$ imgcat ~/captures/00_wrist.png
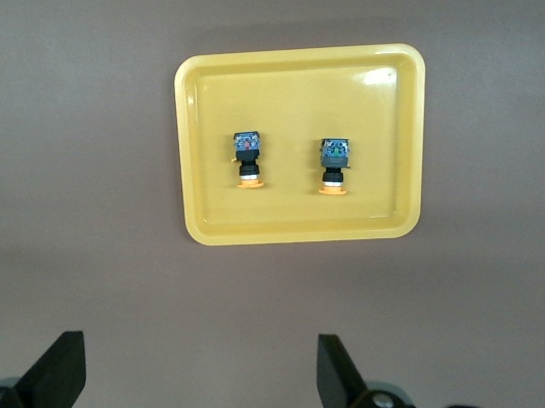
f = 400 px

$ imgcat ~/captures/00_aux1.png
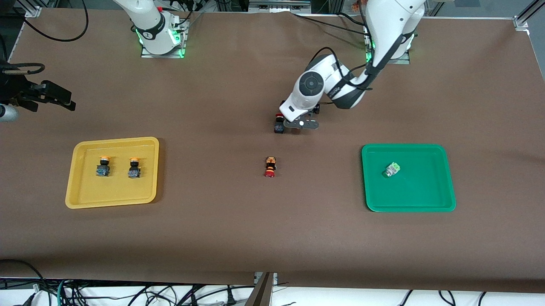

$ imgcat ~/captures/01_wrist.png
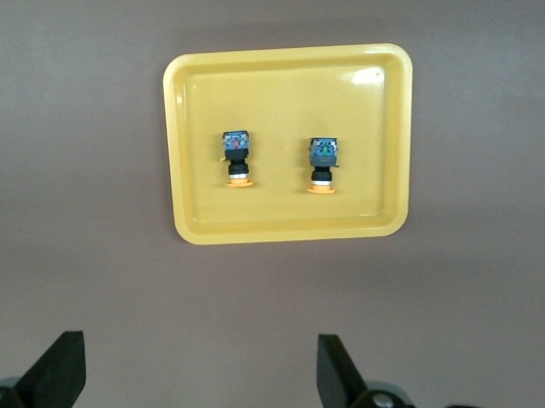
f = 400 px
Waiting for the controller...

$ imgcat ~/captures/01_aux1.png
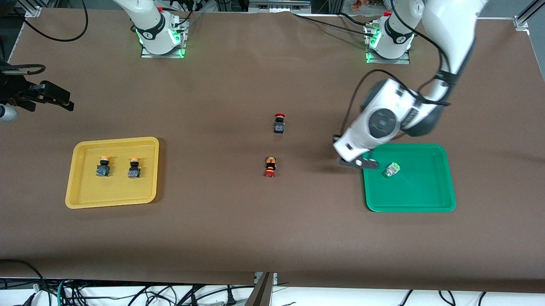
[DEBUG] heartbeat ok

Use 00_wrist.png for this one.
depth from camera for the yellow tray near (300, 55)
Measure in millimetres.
528 mm
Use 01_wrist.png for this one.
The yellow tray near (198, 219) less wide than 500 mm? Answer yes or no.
Yes
